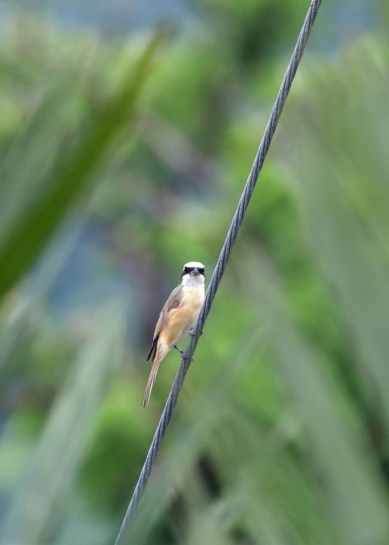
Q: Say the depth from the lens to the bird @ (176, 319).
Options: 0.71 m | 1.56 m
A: 1.56 m
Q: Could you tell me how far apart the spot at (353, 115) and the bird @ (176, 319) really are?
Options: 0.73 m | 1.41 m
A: 0.73 m
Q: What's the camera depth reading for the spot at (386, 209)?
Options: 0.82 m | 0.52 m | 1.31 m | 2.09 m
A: 0.82 m
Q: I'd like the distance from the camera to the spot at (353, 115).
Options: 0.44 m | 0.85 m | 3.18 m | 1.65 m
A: 0.85 m
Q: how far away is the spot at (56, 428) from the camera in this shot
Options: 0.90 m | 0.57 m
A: 0.90 m
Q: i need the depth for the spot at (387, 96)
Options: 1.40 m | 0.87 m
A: 0.87 m
